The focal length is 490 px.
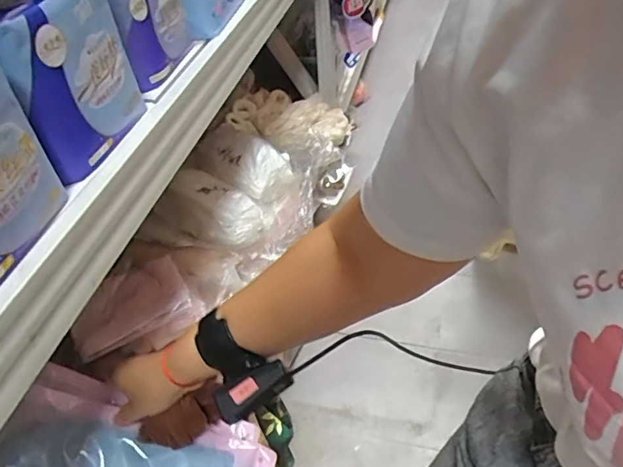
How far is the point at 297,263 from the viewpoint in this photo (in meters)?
0.424

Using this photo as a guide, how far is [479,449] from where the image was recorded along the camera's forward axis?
1.254ft

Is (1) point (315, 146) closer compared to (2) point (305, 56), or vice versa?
(1) point (315, 146)

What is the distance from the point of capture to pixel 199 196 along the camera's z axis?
0.789m

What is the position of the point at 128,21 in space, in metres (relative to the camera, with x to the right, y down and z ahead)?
(-0.162, -0.188, 0.443)

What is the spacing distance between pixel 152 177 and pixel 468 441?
1.168ft

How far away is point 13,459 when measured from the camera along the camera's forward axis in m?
0.489

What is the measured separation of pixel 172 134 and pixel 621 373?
1.345 ft

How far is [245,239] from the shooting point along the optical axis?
2.504ft

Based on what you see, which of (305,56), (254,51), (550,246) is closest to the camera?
(550,246)

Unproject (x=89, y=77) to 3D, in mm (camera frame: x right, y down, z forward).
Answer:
(-170, -119, 382)

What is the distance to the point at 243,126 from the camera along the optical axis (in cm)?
101.9

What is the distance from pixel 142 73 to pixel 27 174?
192 mm

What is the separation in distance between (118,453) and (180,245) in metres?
0.344

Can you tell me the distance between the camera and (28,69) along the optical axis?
32.7 cm

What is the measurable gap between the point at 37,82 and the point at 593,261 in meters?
0.350

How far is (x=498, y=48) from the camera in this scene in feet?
0.716

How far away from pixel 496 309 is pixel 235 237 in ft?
1.503

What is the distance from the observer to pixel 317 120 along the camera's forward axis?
1.043 metres

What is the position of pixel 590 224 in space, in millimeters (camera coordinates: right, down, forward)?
(110, -3, 193)

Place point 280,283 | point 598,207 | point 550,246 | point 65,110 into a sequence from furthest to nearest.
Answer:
1. point 280,283
2. point 65,110
3. point 550,246
4. point 598,207

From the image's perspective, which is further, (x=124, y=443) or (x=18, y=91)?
(x=124, y=443)

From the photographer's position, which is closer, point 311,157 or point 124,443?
point 124,443
